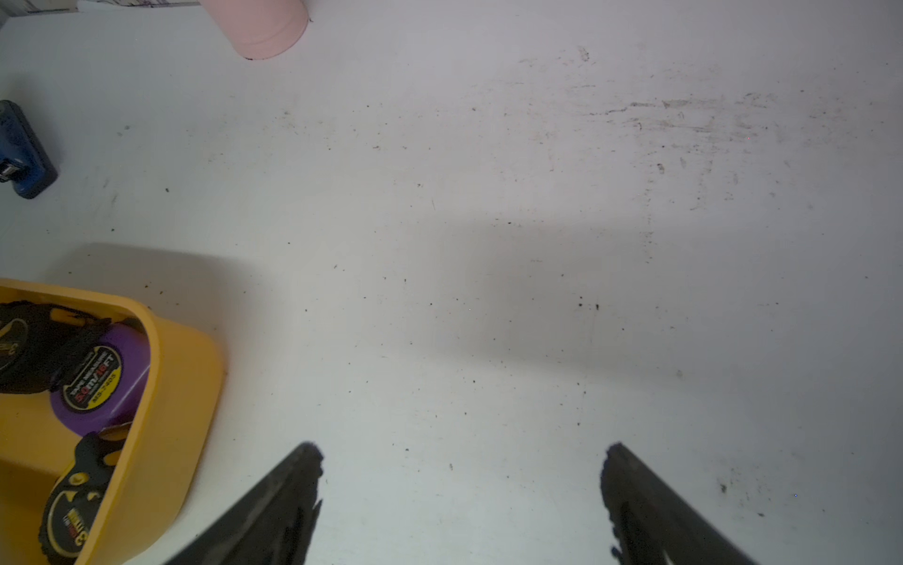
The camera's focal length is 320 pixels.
how much further does the gripper need to advance to be level with the purple tape measure at 95,401
9.3 centimeters
Does the TCP fall short of the black tape measure at 89,493 after 3.6 centimeters along its heading?
yes
On which side, left or right, of the fingers is the black tape measure at 89,493?
left
What is the up/down distance the TCP must travel in the tool frame to align with the black tape measure at 89,493?
down 10.4 centimeters
is the purple tape measure at 95,401 more right than the gripper fingers
no
